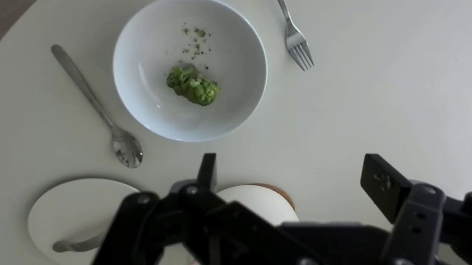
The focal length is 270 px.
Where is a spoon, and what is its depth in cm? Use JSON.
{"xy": [127, 146], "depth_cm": 38.9}
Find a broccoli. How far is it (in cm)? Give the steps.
Location: (190, 85)
Edges: (172, 70), (213, 101)
Size in pixels = sqrt((213 - 172)^2 + (101 - 70)^2) = 51 px
Real size ≈ 6.4 cm
Depth = focal length * real size / size in pixels = 270 * 6.4 / 51 = 33.9 cm
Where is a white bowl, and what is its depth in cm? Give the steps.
Location: (153, 42)
Edges: (113, 70), (267, 70)
Size in pixels = 267 - 113 = 154 px
Real size ≈ 17.9 cm
Depth = focal length * real size / size in pixels = 270 * 17.9 / 154 = 31.4 cm
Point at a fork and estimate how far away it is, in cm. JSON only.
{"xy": [295, 41], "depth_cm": 37.4}
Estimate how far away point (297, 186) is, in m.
0.519
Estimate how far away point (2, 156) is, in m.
0.381
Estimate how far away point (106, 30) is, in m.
0.328
